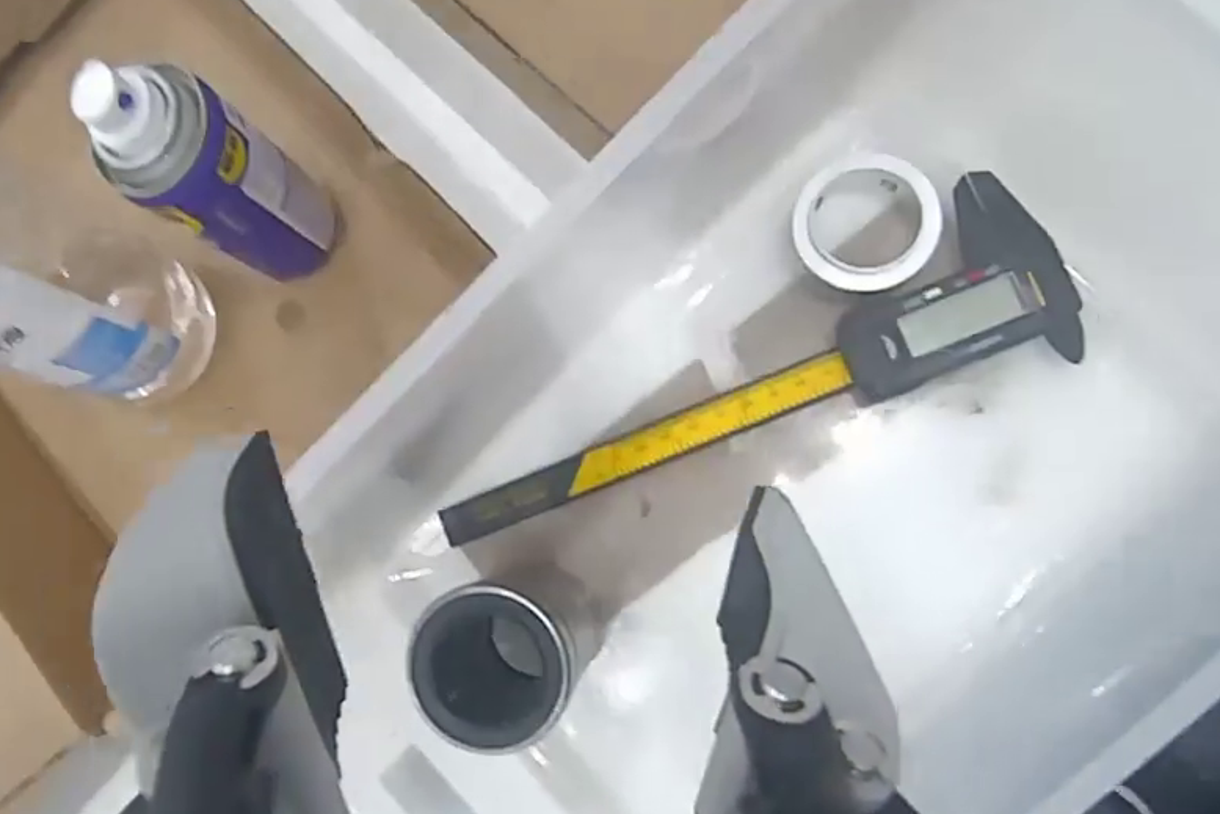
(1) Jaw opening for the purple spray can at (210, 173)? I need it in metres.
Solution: Best guess: 0.041m.
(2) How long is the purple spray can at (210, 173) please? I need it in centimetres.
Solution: It's 11.2cm long.
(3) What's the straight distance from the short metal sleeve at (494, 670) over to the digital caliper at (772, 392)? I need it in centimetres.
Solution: About 13.7cm apart.
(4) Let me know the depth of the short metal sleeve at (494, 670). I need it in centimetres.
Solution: Its depth is about 24.4cm.
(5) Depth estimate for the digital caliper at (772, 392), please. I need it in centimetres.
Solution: About 26.6cm.
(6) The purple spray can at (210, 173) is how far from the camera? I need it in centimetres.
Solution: Around 23.5cm.
